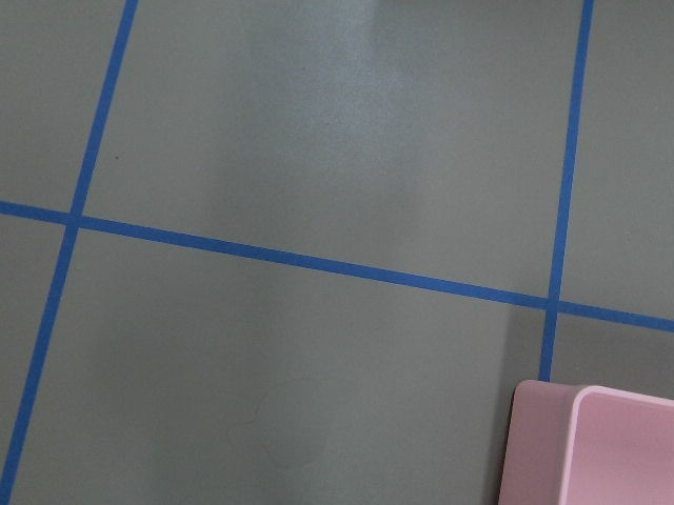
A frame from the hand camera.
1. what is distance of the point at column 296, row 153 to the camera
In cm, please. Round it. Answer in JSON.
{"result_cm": 41}
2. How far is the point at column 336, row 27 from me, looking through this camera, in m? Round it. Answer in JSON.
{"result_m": 0.43}
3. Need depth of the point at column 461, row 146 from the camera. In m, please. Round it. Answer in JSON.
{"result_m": 0.42}
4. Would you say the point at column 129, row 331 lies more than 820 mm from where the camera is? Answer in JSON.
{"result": false}
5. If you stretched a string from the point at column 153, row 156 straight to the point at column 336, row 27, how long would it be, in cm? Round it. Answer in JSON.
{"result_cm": 19}
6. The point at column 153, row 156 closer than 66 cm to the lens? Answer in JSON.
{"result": true}
